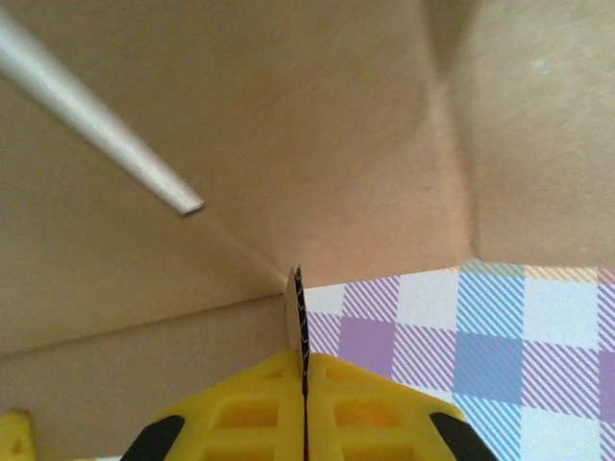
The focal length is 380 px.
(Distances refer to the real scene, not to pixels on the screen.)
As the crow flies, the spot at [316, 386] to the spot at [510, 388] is twenty-two inches.
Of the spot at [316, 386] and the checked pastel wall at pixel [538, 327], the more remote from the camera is the checked pastel wall at pixel [538, 327].
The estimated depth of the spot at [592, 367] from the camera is nineteen inches.
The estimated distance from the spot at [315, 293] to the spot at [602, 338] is sixteen inches.
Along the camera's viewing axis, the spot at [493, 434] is twenty inches out.
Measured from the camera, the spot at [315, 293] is twenty-six inches away.
